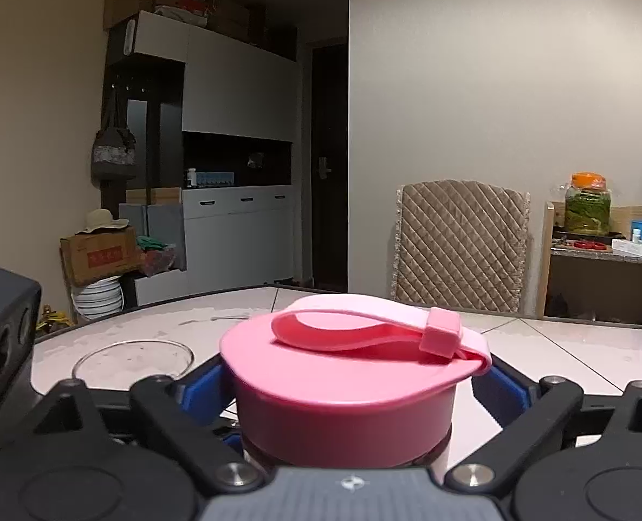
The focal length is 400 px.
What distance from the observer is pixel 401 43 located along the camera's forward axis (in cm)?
130.4

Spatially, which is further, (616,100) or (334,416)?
(616,100)

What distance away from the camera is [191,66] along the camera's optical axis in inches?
85.10

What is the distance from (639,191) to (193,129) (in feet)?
7.466

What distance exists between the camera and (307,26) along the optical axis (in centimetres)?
288.8

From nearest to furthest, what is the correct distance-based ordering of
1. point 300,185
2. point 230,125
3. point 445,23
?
point 445,23
point 230,125
point 300,185

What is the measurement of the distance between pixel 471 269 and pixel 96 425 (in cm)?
119.4

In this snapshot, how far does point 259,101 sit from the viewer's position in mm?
2710

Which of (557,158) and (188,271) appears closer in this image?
(557,158)

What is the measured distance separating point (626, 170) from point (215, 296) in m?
1.228

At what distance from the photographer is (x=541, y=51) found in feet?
3.482

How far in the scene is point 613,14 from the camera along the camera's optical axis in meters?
0.892

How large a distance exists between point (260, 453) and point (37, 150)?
2.307 metres

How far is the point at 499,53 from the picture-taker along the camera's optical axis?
1137 mm

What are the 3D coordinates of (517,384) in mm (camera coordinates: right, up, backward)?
(55, -36, -101)

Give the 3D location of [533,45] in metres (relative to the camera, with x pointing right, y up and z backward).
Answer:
(0.691, 0.726, -1.071)

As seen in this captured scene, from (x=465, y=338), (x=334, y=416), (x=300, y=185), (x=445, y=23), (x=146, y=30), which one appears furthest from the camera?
(x=300, y=185)

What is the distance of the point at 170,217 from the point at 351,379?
2.368 meters

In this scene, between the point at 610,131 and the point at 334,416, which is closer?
the point at 334,416

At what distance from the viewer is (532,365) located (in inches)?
15.57

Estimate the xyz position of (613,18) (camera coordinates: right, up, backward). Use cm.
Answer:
(95.1, 82.1, -89.5)

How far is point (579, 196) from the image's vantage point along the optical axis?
97.0 centimetres

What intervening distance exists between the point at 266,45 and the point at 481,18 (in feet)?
6.843
